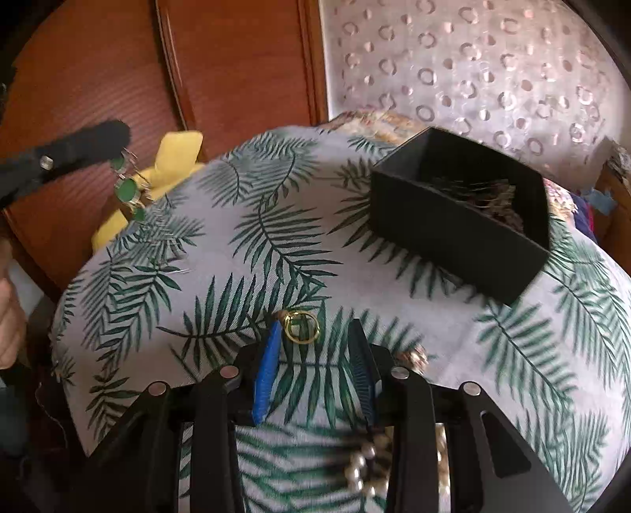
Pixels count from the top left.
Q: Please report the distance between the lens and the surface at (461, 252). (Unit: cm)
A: 13.6 cm
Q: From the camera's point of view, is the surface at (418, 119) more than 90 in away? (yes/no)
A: no
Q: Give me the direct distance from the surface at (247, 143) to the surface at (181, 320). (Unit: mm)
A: 304 mm
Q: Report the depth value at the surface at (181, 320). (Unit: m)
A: 0.155 m
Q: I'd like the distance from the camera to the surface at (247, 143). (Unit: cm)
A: 34.6 cm
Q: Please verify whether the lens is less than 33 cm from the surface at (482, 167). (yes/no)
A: yes
